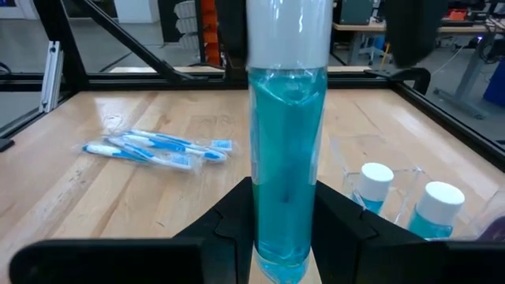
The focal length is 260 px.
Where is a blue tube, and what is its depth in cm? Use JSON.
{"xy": [288, 91], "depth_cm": 7.2}
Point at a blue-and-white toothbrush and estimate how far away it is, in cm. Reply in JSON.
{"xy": [93, 148], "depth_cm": 37.0}
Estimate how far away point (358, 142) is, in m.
0.400
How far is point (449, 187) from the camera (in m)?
0.169
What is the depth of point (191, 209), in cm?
28.2
